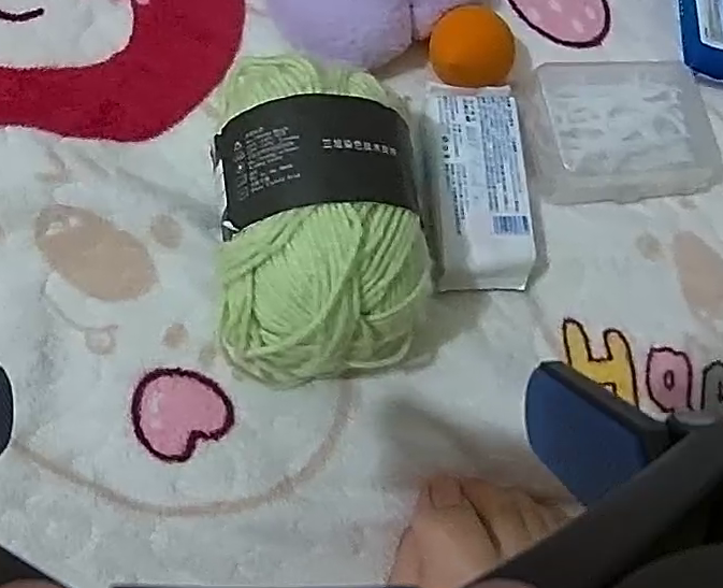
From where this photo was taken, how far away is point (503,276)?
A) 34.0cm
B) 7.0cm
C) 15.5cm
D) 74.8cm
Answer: A)
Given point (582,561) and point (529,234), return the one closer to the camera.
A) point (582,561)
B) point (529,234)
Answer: A)
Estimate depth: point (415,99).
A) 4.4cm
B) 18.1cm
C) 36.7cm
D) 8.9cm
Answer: C)
